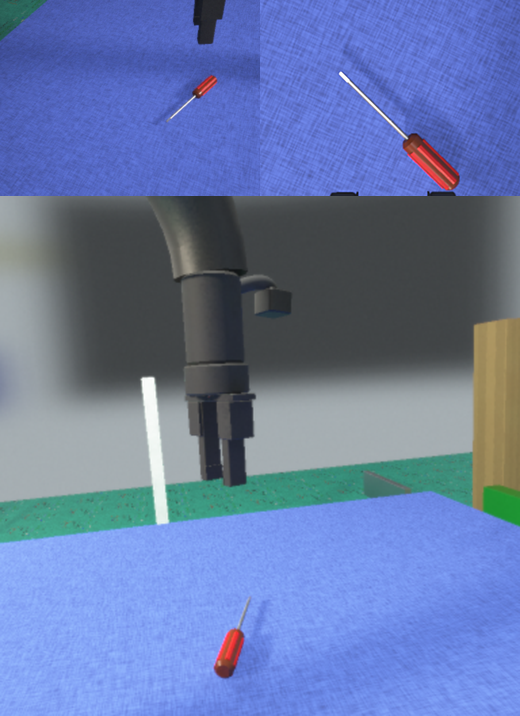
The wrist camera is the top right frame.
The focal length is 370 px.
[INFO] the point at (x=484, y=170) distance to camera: 333 mm.
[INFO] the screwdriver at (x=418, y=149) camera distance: 310 mm.
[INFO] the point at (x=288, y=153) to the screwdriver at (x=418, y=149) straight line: 115 mm.
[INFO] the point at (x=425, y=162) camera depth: 313 mm.
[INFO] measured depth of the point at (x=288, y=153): 329 mm.
